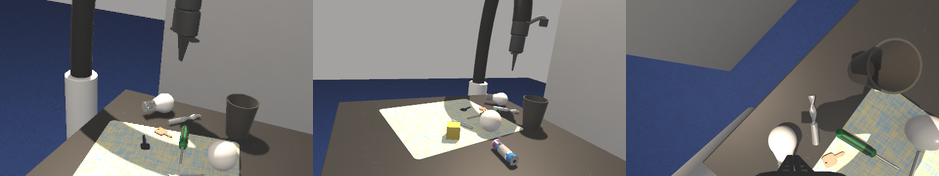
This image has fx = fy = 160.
What's nearer the camera in this picture, the bulb at pixel (782, 143) or the hex key at pixel (915, 163)?
The bulb.
What's nearer the camera in this picture, the cup at pixel (887, 66) or the spot at (836, 167)?
The cup at pixel (887, 66).
What's nearer the camera in this picture, the spot at (724, 109) or the spot at (752, 155)?
The spot at (752, 155).
What's nearer the camera in this picture, the screwdriver at pixel (860, 145) or the spot at (693, 144)?
The screwdriver at pixel (860, 145).
What's nearer the camera in this picture, the spot at (680, 50) or the ball at pixel (923, 132)?
The ball at pixel (923, 132).
What's nearer the camera in this picture, the spot at (711, 159) or the spot at (664, 146)?
The spot at (711, 159).
